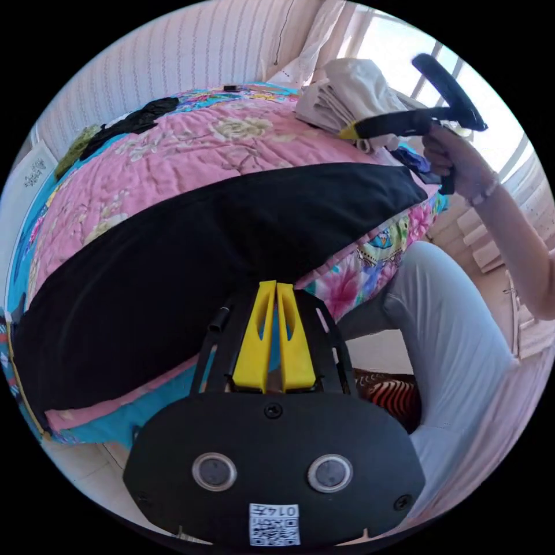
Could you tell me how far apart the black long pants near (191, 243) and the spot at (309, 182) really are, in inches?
7.0 inches
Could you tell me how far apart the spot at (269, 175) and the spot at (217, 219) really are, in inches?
4.0 inches
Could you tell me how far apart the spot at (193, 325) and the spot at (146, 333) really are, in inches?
2.1 inches
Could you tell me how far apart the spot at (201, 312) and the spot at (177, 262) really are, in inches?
2.3 inches
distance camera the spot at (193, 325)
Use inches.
5.6 inches
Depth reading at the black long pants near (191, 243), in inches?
6.1 inches
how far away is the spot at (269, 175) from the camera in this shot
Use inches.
7.8 inches
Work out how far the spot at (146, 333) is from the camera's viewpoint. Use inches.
4.9 inches
